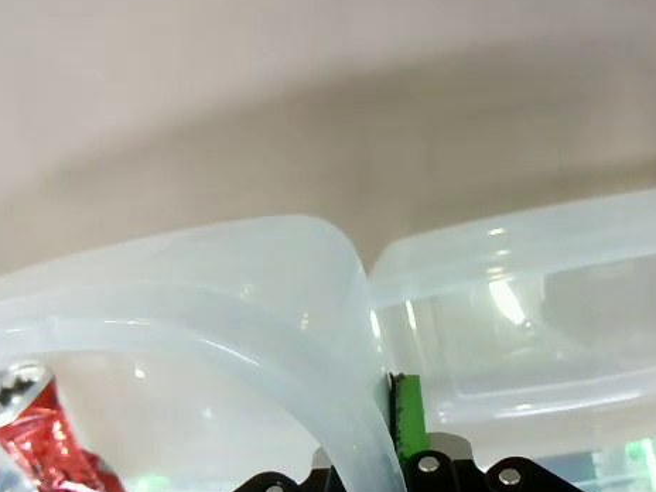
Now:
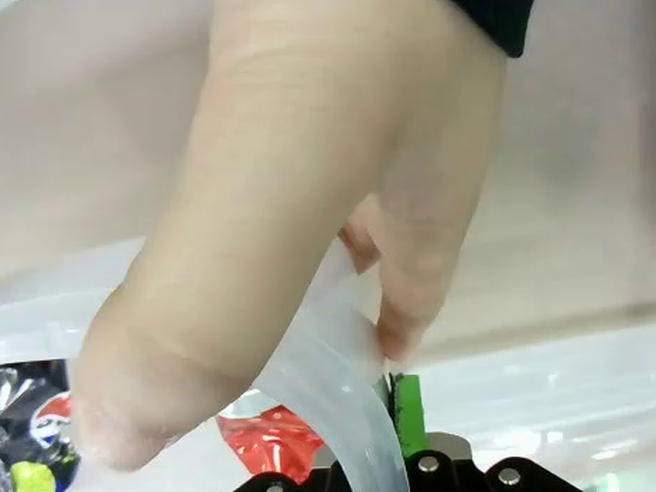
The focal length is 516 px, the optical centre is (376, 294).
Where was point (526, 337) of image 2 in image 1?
[551, 192]
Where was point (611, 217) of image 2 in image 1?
[648, 16]
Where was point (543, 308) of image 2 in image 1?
[572, 146]
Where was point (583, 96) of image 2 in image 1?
out of view
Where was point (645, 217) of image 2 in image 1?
out of view
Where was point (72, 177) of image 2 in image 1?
[11, 0]
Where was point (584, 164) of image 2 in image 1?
out of view
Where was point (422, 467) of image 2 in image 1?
on the gripper
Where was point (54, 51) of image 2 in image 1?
out of view
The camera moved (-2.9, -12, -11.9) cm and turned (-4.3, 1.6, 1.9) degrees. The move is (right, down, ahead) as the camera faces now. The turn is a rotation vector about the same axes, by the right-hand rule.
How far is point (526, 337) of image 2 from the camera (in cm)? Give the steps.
Same point in image 1: (551, 192)
Lens distortion: too large to triangulate
Estimated depth ≈ 40.6 cm
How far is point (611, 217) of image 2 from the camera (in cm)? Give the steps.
Same point in image 1: (648, 16)
Lens distortion: too large to triangulate
Estimated depth ≈ 33.8 cm
